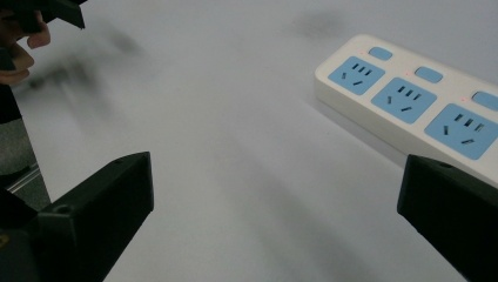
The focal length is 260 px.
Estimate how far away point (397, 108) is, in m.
0.189
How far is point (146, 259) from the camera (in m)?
0.205
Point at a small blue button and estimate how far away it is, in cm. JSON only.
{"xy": [424, 73], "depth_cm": 19.9}
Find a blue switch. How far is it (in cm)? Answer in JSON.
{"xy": [483, 98], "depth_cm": 17.8}
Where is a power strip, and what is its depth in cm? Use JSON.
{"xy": [421, 103], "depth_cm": 18.6}
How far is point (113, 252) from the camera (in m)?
0.069
